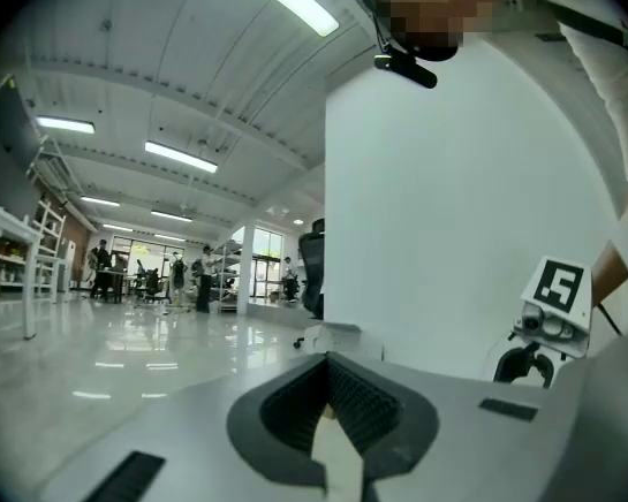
how much further is the spot at (294, 271) than the spot at (469, 212) from the cam
I need it in cm. No need to be exact. Write numbers in words.

Four hundred five centimetres

How far apart are the spot at (271, 169) and the spot at (309, 137) in real space, point to point? I need it in cm. No need to be exact. Write numbers in words.

One hundred thirteen centimetres

Who is nearer to the camera, the spot at (309, 137) or the spot at (271, 169)?

The spot at (309, 137)

